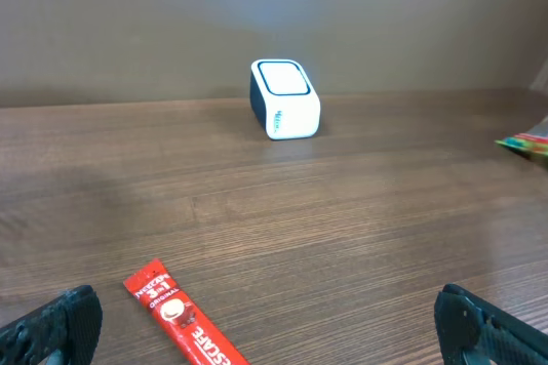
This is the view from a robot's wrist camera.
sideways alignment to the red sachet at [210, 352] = 0.04 metres left
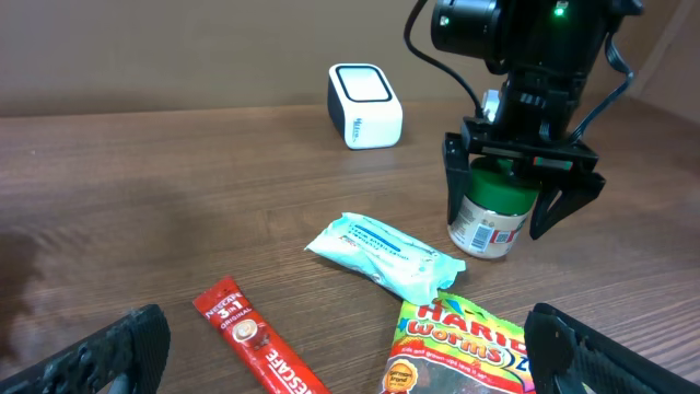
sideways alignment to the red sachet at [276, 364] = 0.05 metres left
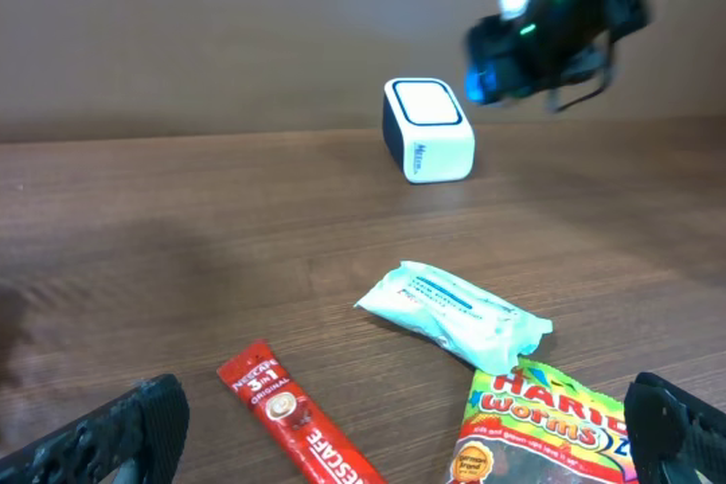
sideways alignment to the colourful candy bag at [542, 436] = 0.07 metres right
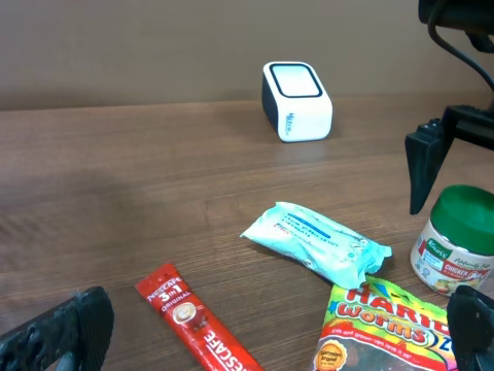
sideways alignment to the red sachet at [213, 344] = 0.05 metres left
